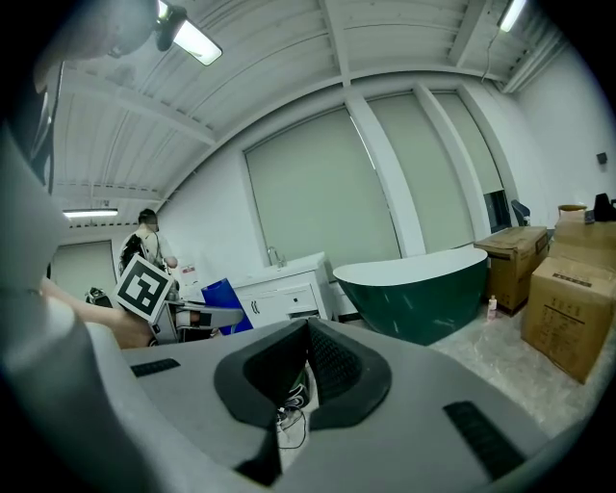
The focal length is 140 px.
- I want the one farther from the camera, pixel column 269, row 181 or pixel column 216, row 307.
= pixel column 269, row 181
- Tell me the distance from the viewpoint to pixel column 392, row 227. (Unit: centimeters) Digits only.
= 142
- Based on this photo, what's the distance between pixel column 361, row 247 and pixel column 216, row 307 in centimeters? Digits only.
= 150
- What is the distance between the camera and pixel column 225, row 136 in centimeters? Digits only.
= 151
